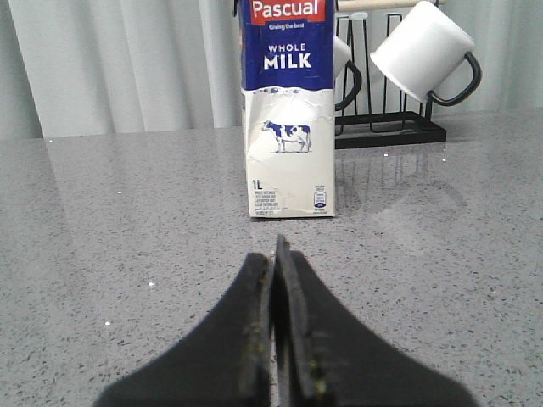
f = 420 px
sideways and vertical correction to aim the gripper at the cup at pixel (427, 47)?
18.3 cm to the right, then 5.3 cm up.

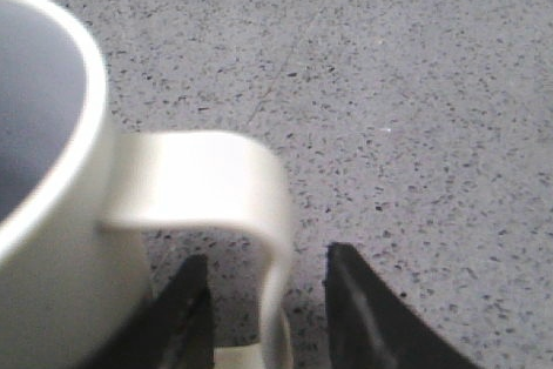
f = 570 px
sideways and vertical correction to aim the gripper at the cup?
2.8 cm to the left, then 4.2 cm up.

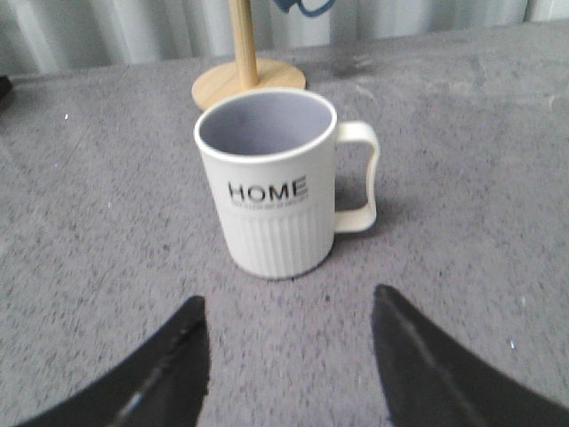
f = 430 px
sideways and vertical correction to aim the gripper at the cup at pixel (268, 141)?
1.2 cm to the left, then 0.7 cm up.

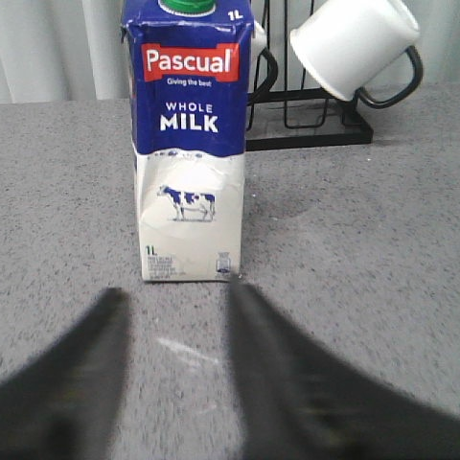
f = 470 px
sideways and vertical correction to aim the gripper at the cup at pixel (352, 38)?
16.6 cm to the right, then 6.7 cm up.

